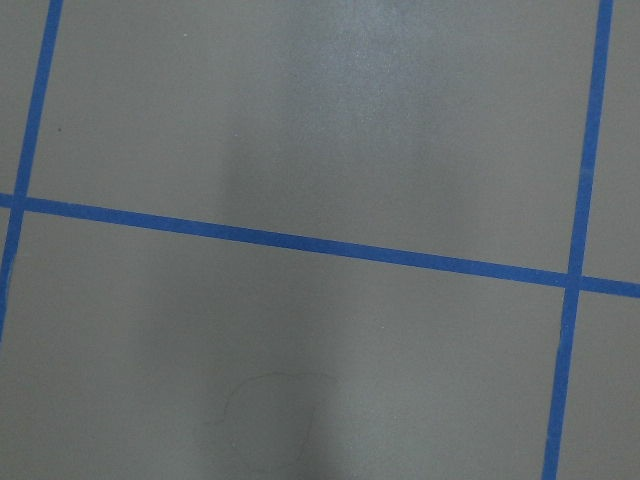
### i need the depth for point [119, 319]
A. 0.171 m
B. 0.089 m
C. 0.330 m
C

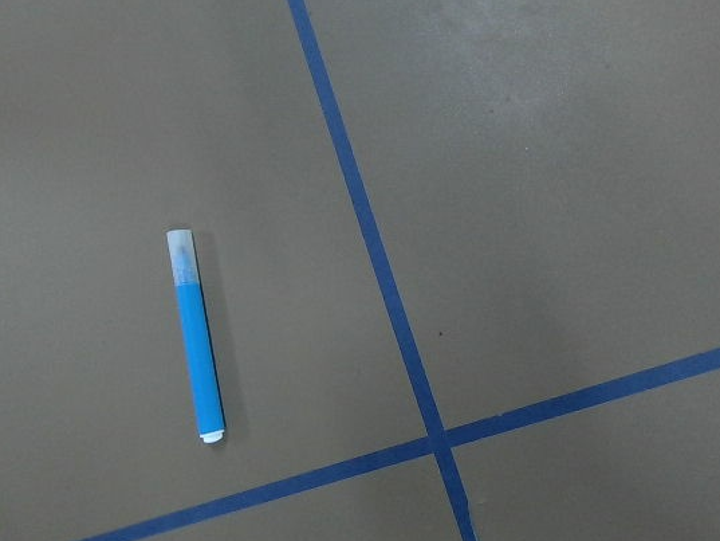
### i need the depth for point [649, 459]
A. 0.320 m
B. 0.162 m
A

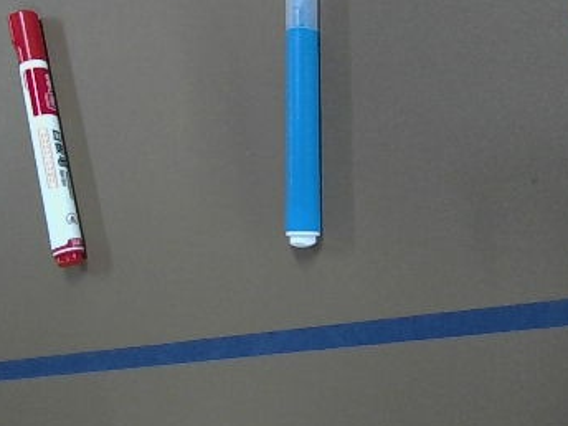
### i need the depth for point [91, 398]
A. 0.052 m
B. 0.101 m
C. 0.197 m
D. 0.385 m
D

